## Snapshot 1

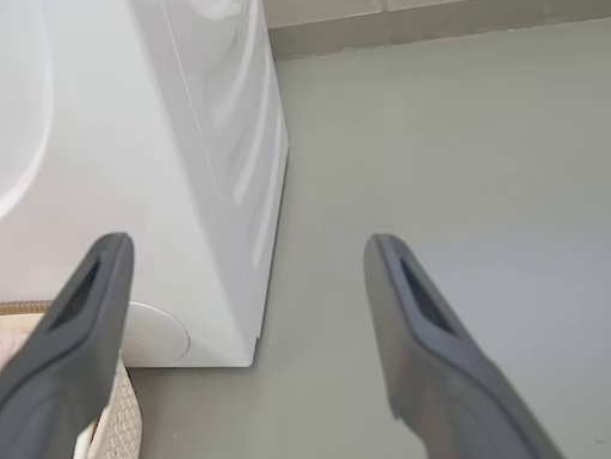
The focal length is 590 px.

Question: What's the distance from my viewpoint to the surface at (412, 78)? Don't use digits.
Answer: One hundred thirteen centimetres

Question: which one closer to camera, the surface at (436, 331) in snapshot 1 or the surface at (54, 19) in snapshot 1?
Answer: The surface at (436, 331) in snapshot 1

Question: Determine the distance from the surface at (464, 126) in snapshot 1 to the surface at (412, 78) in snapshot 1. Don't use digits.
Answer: Nineteen centimetres

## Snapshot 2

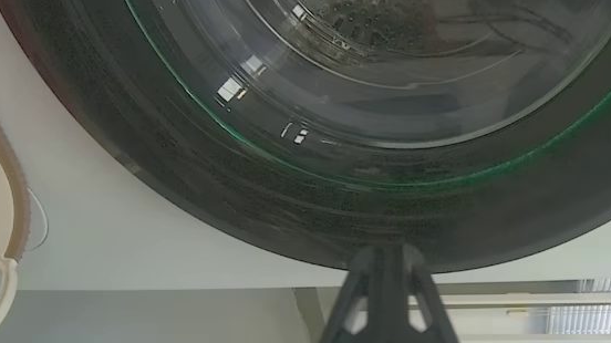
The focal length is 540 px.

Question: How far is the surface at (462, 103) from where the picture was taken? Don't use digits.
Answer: Thirty-nine centimetres

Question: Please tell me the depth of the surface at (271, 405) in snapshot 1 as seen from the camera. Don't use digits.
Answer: Sixty-four centimetres

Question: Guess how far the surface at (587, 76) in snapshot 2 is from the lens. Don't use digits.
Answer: Thirty-four centimetres

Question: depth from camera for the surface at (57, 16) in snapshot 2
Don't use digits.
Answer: Thirty-six centimetres

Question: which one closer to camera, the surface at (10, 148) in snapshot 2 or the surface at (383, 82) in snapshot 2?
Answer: The surface at (383, 82) in snapshot 2

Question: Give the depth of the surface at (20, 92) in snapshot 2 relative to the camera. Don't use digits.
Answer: Forty-five centimetres

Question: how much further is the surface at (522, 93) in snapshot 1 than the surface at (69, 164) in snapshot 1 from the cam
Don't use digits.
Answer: Fifty-six centimetres

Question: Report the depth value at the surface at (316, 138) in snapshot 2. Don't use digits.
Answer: Forty centimetres

